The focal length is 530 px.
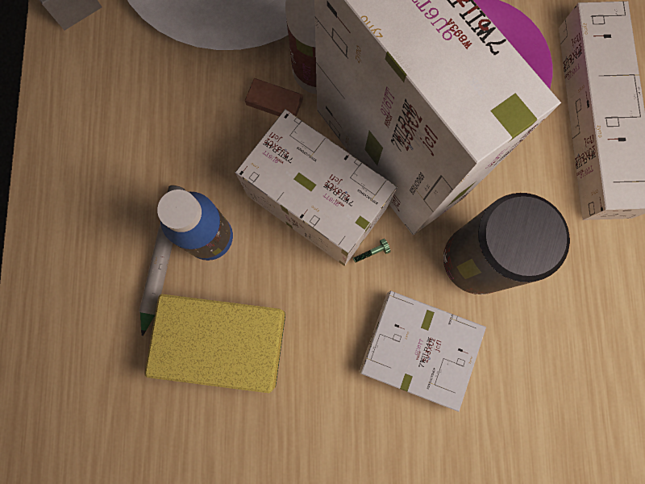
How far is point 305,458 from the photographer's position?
46.6 cm

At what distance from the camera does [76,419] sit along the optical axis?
0.472 meters

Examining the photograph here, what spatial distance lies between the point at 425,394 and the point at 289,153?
0.768 feet

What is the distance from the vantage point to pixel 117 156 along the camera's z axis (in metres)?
0.515

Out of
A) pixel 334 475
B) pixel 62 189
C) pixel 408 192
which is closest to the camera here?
pixel 408 192

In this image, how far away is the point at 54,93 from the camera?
527mm

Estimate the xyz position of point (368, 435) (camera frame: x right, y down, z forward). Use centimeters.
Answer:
(4.1, 17.2, 46.9)

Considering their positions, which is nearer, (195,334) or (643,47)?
(195,334)

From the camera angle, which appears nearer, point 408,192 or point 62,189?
point 408,192

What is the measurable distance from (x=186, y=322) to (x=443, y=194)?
240 mm

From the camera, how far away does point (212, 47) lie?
1.676 feet

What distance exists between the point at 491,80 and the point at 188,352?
315 mm

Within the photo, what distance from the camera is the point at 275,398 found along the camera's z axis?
47.5 centimetres

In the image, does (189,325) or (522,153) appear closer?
(189,325)

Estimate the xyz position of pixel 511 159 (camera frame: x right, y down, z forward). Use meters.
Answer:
(0.185, -0.081, 0.515)

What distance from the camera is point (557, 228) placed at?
37.8 cm

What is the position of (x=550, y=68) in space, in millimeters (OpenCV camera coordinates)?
(222, -169, 512)

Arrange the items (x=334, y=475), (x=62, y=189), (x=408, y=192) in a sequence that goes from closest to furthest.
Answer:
(x=408, y=192), (x=334, y=475), (x=62, y=189)

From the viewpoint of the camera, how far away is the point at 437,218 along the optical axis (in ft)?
1.655

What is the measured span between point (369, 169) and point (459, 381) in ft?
0.645

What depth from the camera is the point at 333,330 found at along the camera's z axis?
0.486m

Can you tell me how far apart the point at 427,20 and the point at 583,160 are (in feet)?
0.888

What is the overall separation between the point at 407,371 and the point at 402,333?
0.106ft
